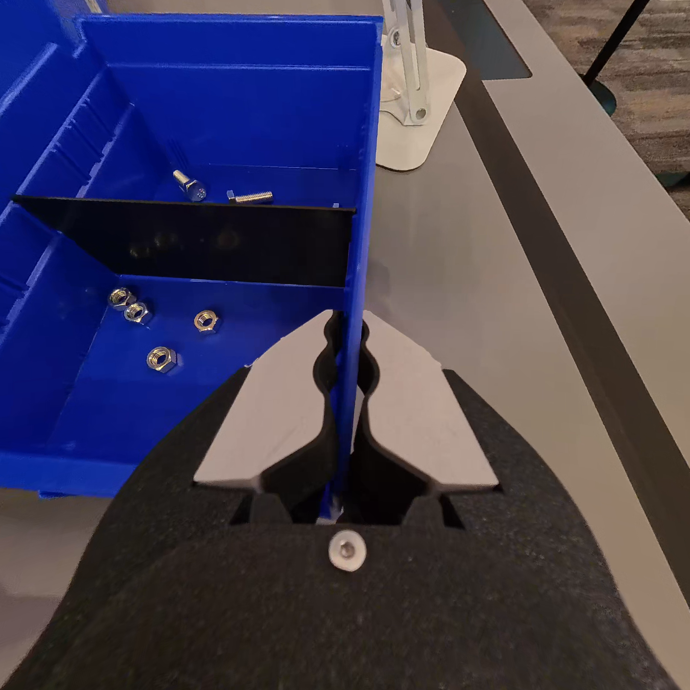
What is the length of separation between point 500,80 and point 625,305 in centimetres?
32.3

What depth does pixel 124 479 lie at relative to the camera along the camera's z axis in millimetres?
129

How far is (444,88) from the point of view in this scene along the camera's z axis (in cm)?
35.8

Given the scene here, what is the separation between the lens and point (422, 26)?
245mm

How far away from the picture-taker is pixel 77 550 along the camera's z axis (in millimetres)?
178

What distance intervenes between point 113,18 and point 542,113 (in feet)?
1.391

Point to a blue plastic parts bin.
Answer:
(359, 176)

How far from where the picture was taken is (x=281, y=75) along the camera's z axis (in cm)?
22.2

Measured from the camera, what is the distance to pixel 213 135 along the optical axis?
0.263m

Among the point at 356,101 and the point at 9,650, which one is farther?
the point at 356,101

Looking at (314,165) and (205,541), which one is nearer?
(205,541)

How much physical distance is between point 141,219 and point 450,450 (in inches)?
8.28

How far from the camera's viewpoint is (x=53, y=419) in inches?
7.86

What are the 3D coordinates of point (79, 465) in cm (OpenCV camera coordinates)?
(-11.5, 5.2, 13.3)

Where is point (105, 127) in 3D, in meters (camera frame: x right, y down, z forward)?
(-0.179, -0.163, 0.226)

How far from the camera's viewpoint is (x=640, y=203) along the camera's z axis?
0.310m

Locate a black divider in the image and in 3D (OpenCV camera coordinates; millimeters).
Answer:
[219, 238], at (-80, -68, 194)

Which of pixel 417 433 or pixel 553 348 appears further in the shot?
pixel 553 348

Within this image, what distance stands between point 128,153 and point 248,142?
9.6 centimetres
